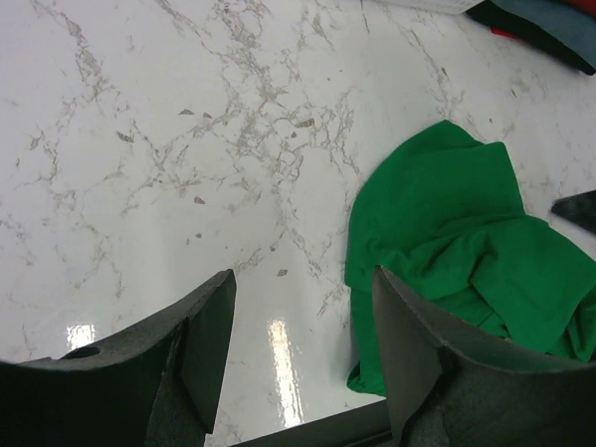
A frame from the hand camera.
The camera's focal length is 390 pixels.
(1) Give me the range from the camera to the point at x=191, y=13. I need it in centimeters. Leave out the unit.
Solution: 41.8
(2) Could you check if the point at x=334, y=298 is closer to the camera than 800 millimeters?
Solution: yes
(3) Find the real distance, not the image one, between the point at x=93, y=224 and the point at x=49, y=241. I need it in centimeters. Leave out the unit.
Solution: 3.5
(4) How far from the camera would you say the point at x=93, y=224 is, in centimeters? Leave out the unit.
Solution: 33.2
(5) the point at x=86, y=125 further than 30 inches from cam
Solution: no
